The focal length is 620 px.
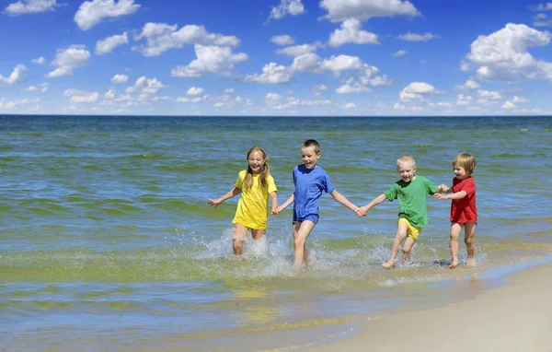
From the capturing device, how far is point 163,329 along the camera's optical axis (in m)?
4.58

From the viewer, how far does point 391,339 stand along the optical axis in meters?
4.08

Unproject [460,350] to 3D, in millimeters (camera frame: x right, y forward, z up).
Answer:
(1138, 3807, -1076)

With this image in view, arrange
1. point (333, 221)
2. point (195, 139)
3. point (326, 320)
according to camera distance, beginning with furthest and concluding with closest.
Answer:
point (195, 139) → point (333, 221) → point (326, 320)

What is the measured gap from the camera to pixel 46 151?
23.1 metres

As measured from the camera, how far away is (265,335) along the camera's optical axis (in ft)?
14.2

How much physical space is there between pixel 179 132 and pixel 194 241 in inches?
1635

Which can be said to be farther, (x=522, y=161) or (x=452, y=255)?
(x=522, y=161)

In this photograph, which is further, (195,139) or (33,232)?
(195,139)

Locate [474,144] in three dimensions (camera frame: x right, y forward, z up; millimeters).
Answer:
(10183, 31688, 1630)

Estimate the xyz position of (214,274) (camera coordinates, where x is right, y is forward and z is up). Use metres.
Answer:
(-0.65, 6.59, -1.05)

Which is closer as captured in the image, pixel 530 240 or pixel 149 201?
pixel 530 240

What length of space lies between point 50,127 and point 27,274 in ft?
183

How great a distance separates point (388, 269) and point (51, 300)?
137 inches

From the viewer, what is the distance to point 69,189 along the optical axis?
12.7 metres

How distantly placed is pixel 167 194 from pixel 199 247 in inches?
169

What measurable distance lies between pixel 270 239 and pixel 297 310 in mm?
3842

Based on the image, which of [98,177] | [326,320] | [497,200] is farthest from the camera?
[98,177]

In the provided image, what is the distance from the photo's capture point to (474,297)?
17.2 ft

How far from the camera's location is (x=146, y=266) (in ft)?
22.7

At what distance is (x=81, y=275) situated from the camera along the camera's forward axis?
21.1 feet

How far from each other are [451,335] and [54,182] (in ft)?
37.7

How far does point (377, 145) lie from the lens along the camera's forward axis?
31.1m
